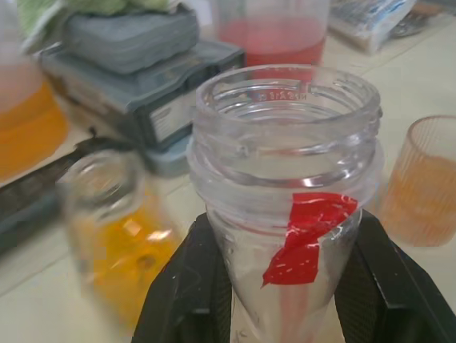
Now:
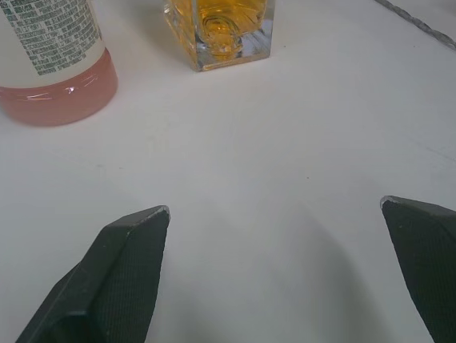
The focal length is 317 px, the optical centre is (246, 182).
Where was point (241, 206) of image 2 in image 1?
out of view
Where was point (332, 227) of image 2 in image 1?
out of view
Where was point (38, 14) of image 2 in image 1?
out of view
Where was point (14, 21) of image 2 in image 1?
out of view
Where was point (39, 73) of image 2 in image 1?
out of view
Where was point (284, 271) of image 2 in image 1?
out of view
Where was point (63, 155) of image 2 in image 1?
out of view
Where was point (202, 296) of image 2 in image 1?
out of view
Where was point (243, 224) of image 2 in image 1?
out of view
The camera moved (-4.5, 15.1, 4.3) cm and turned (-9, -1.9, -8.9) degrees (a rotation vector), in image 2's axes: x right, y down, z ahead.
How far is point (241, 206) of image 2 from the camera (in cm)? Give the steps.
Match in image 1: out of view, so can't triangulate
Depth ≈ 13.7 cm
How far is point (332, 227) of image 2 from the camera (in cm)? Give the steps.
Match in image 1: out of view, so can't triangulate
Depth ≈ 13.1 cm
